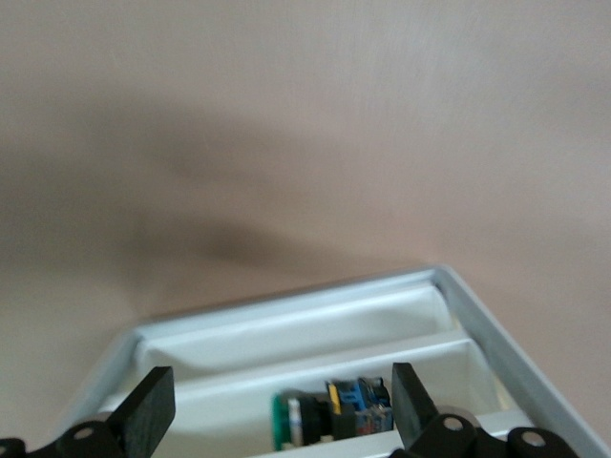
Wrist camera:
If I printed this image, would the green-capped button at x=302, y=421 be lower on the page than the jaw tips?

Yes.

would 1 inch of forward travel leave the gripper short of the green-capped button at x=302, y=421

Yes.

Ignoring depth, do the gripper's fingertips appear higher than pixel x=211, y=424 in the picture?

Yes.

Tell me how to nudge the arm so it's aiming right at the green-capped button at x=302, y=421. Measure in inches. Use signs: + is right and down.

(0.3, 2.3)

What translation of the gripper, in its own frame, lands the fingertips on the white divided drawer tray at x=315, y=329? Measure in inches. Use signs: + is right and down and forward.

(0.6, 1.2, 5.5)

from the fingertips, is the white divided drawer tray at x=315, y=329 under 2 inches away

No.

